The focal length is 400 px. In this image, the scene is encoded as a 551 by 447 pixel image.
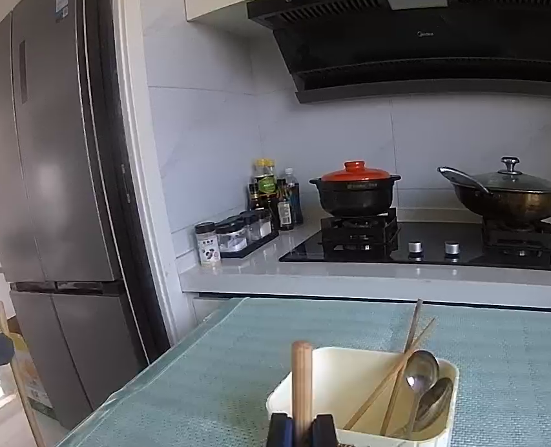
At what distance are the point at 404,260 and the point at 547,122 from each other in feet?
2.44

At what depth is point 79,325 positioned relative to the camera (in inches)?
48.09

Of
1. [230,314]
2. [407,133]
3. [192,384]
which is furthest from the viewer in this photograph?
[407,133]

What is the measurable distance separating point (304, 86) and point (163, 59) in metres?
0.49

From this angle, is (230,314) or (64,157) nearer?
(230,314)

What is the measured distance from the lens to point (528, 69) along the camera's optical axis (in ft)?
3.14

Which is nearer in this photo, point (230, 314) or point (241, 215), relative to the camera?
point (230, 314)

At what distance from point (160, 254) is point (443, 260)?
2.240 ft

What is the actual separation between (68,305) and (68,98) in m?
0.69

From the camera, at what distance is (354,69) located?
3.868 feet

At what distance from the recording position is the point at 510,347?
1.833 feet

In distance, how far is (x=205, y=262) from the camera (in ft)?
3.50

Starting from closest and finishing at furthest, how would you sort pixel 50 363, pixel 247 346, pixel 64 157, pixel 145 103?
pixel 247 346 < pixel 145 103 < pixel 64 157 < pixel 50 363

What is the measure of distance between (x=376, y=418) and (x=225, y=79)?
118.4 cm

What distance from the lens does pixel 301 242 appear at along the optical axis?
3.885ft

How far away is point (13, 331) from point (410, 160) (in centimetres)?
190.6

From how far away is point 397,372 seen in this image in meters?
0.36

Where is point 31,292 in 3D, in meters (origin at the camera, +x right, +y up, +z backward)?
(-0.972, -0.216, -1.348)

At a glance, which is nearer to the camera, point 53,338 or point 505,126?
point 505,126

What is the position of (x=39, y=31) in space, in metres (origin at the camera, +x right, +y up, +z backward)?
(-0.759, 0.680, -1.026)

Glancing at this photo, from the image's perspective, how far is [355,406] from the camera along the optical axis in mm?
387

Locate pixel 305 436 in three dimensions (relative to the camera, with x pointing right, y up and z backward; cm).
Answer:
(0.9, -6.2, -10.4)

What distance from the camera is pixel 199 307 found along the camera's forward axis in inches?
41.15
